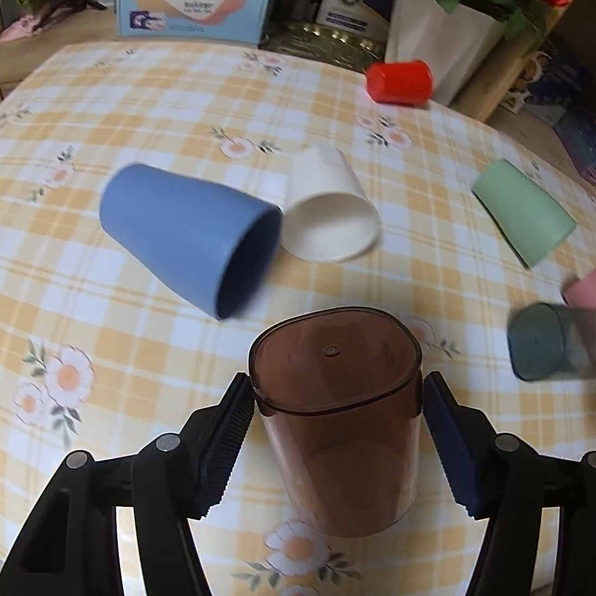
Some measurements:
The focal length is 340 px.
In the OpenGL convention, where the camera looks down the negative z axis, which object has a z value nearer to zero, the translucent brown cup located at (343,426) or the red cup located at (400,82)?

The translucent brown cup

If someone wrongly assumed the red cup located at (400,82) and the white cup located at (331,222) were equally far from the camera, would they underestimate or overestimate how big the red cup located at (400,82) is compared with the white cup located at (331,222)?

Underestimate

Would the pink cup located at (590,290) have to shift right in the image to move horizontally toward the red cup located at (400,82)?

No

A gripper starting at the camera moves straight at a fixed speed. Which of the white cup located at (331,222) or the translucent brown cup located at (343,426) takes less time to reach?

The translucent brown cup

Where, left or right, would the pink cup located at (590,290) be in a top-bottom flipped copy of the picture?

Right

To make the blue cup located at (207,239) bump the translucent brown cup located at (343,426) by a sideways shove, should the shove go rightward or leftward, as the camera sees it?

Rightward

